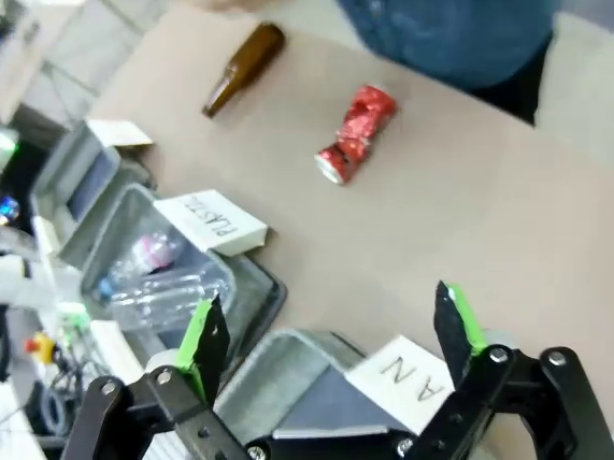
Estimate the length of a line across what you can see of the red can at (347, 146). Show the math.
Real size ≈ 13.2 cm
Edge pixels: (328, 177), (383, 91)
Apparent size = √((383 - 328)² + (177 - 91)²) = 102 px
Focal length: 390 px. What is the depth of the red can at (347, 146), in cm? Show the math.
Depth = focal length × real size / apparent size = 390 × 13.2 / 102 = 50.5 cm
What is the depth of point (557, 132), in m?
1.234
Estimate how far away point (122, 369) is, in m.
0.446
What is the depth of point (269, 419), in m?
0.420
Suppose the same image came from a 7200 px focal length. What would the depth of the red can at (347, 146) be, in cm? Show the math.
Depth = focal length × real size / apparent size = 7200 × 13.2 / 102 = 931.8 cm
